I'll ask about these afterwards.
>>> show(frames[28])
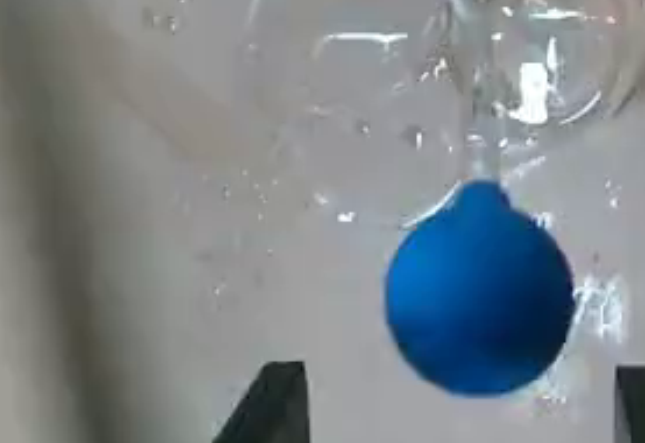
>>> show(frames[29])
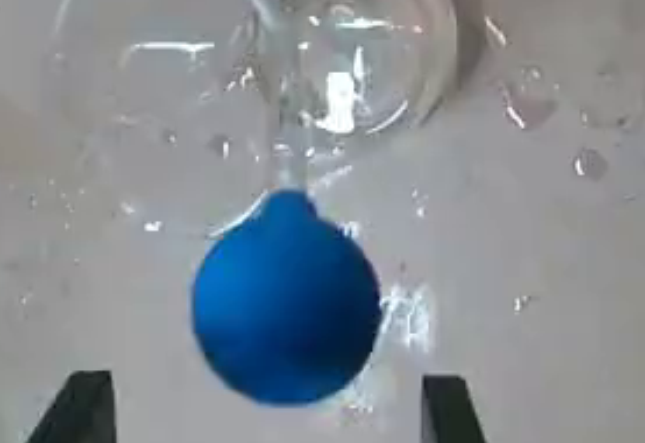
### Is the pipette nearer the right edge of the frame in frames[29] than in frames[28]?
No

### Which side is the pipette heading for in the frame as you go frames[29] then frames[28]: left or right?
Right

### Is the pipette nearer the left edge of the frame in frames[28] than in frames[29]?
No

